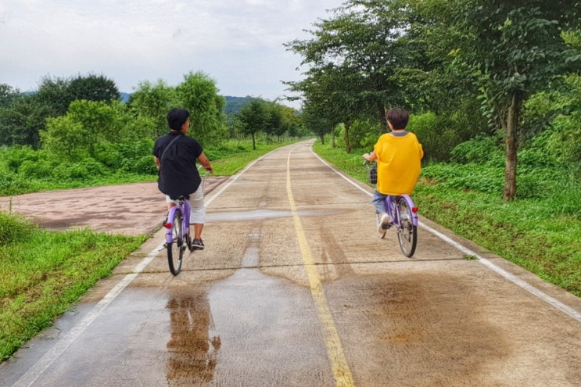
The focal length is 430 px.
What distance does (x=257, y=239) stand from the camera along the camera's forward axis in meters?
7.84

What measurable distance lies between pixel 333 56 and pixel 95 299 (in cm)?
1907

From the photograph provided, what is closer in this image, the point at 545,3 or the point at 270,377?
the point at 270,377

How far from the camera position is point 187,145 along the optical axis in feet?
19.2

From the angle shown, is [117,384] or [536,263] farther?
[536,263]

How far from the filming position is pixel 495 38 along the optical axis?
32.4 feet

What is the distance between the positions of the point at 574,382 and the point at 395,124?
12.9 feet

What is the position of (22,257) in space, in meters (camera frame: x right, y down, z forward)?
(-4.33, 1.04, 7.01)

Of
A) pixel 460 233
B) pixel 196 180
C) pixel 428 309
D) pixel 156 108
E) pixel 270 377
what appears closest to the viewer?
pixel 270 377

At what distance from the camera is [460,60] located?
10.6 m

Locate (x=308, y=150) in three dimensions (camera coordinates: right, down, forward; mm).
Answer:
(2161, -5167, 52094)

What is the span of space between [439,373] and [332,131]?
4931 centimetres

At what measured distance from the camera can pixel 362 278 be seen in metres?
5.54

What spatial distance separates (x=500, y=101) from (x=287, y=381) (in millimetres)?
9070

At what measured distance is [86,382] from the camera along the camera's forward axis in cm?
338

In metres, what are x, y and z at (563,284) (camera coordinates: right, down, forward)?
(3.35, 1.12, 5.32)

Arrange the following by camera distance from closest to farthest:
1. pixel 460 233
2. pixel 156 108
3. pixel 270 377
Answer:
pixel 270 377
pixel 460 233
pixel 156 108

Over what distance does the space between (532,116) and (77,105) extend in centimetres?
2231

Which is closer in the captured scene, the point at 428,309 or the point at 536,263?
the point at 428,309

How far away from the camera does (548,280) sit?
17.9 feet

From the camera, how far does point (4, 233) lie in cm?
792

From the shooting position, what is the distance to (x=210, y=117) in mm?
36375

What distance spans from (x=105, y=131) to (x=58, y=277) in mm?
21905
